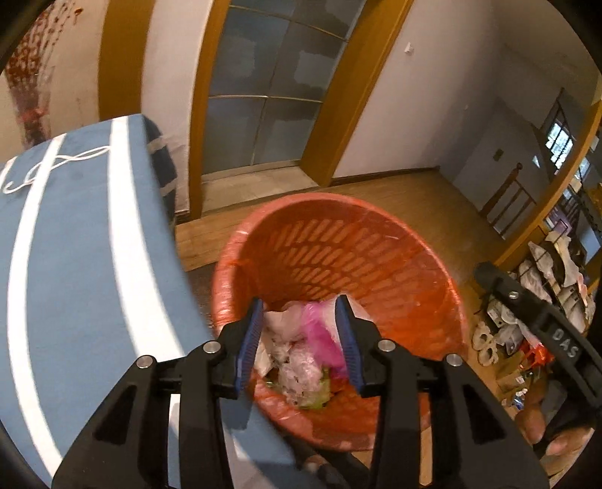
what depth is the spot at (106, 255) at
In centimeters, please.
13 centimetres
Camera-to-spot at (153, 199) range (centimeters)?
19 centimetres
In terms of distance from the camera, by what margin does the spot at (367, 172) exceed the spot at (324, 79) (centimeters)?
72 centimetres
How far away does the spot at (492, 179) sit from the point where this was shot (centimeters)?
292 centimetres
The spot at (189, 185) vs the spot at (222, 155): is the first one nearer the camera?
yes
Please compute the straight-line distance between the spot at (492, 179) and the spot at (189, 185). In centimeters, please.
445 centimetres
